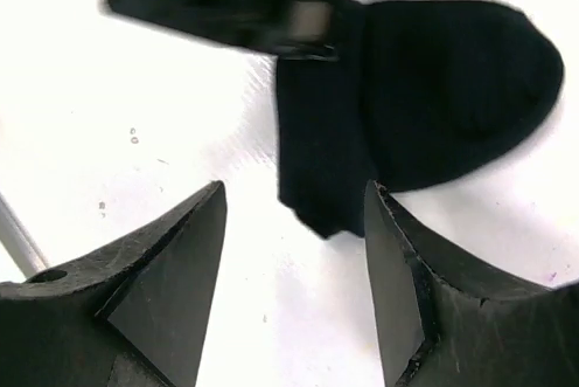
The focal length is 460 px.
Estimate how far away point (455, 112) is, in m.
0.195
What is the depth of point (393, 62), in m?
0.204
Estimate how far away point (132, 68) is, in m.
0.245
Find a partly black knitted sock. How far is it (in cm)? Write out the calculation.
Pixel: (438, 85)
Edge pixels: (279, 161), (527, 18)
Apparent span = sqrt((527 - 279)^2 + (161 - 18)^2) = 286 px
True span: about 12.3 cm
Depth = focal length * true span / apparent span = 460 * 12.3 / 286 = 19.8 cm
